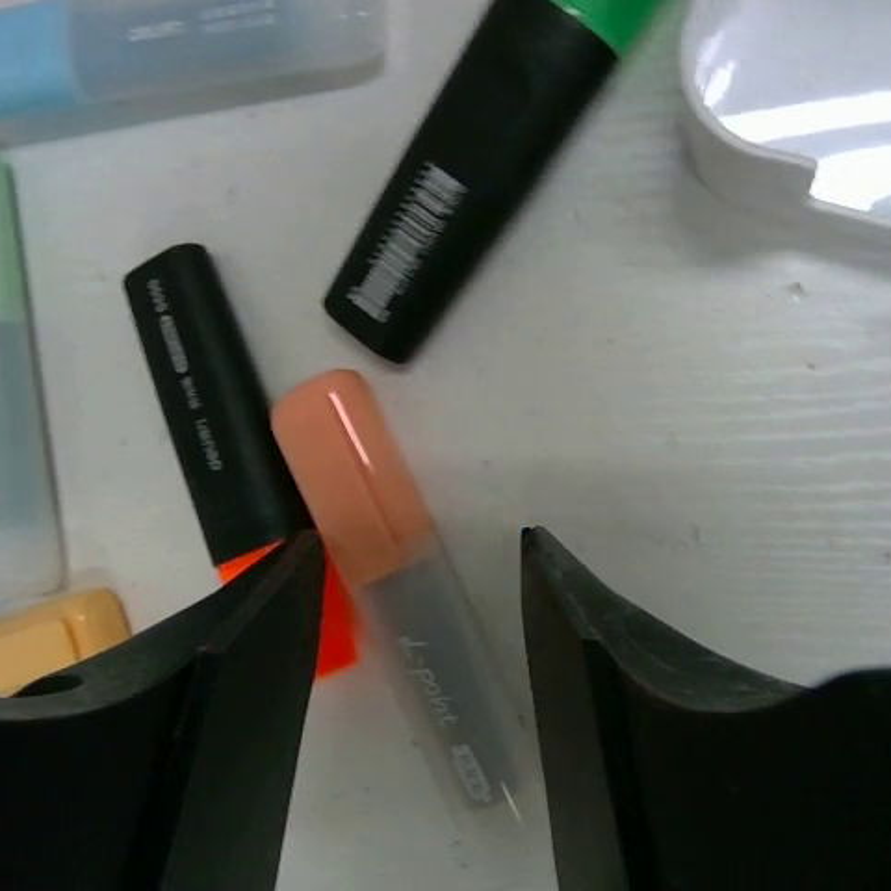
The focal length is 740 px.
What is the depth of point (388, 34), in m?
0.158
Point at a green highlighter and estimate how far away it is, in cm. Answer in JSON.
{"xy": [541, 56], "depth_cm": 13.5}
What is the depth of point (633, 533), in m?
0.155
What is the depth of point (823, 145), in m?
0.133
